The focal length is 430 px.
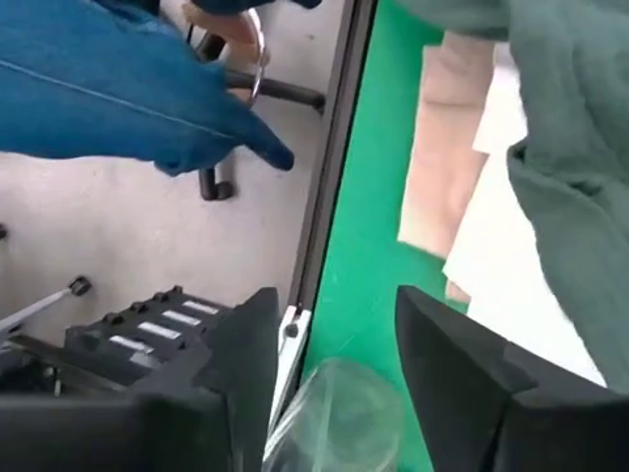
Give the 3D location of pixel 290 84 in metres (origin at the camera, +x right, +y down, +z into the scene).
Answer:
(-0.062, -0.378, 1.059)

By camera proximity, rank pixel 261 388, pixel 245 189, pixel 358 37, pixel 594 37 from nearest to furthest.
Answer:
pixel 261 388 < pixel 594 37 < pixel 358 37 < pixel 245 189

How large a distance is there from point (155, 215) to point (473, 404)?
1314mm

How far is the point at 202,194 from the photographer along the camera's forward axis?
1.17 m

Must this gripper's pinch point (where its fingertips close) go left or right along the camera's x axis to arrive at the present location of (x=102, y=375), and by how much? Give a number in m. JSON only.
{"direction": "left", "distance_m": 0.193}

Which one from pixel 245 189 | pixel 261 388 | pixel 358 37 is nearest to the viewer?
pixel 261 388

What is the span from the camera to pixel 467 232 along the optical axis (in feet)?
0.77

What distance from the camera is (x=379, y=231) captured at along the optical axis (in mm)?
307

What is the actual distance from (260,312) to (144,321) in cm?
41.4

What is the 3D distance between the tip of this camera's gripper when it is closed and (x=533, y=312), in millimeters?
151

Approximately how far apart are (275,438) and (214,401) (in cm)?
23.1

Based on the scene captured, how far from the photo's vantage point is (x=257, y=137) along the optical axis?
602mm

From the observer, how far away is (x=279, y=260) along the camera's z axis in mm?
1192

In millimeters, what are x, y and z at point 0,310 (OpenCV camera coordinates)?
(-1135, 268, 1477)

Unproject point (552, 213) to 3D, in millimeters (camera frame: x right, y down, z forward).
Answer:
(108, -10, 196)

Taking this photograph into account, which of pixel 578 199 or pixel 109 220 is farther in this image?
pixel 109 220

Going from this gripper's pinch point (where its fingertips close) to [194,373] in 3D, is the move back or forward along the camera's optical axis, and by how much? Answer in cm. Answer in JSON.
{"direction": "back", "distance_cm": 4.8}

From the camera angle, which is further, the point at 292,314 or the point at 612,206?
the point at 292,314

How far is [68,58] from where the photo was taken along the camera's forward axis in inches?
18.14

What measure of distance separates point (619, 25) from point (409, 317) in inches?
6.82

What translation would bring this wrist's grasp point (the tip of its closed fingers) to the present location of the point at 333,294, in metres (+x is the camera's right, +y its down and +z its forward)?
(0.008, 0.025, 0.212)

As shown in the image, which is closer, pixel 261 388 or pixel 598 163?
pixel 261 388

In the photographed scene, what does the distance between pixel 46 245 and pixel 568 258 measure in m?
1.59

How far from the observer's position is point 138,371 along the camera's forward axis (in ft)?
1.21

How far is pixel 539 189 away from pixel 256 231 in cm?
103.5

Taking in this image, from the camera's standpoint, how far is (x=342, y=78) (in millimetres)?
300

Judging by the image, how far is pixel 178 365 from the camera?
64mm
